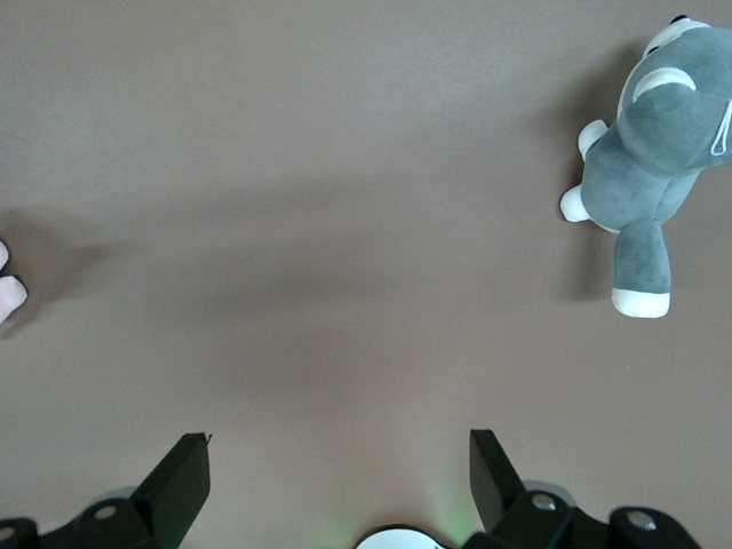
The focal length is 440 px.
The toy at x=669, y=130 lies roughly 0.371 m from the fingertips.
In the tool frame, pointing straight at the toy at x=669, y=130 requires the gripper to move up.
